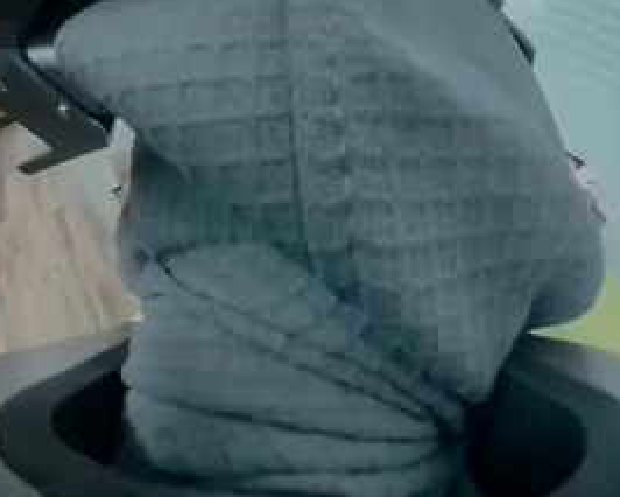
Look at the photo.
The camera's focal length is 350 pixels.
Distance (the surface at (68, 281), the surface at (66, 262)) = 0.4 feet
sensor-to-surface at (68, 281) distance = 4.6 feet
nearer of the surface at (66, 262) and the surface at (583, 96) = the surface at (583, 96)
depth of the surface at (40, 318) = 4.3 feet
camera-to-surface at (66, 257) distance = 4.8 feet
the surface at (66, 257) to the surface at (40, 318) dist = 1.0 feet
